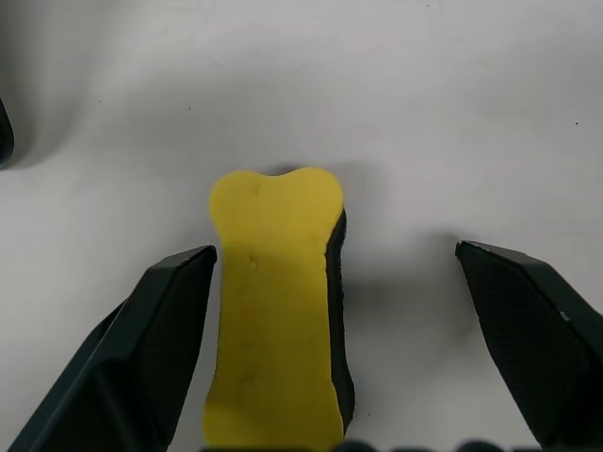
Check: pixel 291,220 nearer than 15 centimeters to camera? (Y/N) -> Y
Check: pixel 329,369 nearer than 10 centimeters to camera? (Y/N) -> Y
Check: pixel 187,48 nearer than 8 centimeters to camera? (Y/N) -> N
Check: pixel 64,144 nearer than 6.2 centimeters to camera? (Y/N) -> N
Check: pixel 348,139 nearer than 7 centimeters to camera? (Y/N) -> N
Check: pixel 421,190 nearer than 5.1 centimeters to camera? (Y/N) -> N
